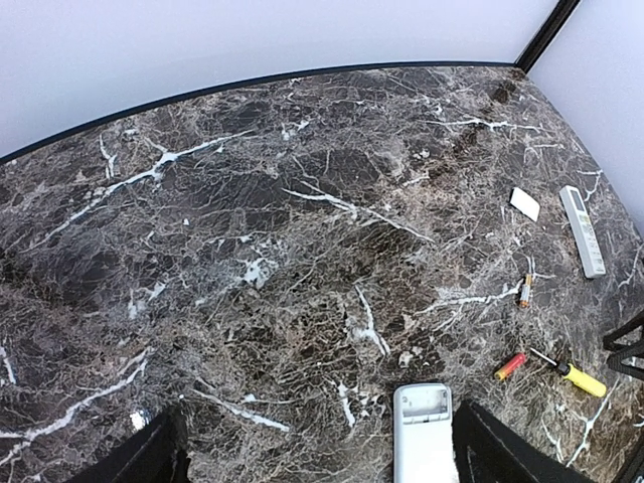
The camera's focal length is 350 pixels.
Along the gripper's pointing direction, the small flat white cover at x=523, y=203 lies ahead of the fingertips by 34.0 centimeters.
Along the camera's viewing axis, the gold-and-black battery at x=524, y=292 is 34.7 centimeters out.
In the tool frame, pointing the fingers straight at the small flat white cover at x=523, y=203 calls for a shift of 28.6 centimeters to the right and 3.2 centimeters down.
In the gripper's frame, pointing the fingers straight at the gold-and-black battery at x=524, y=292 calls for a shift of 24.2 centimeters to the right and 10.7 centimeters down.
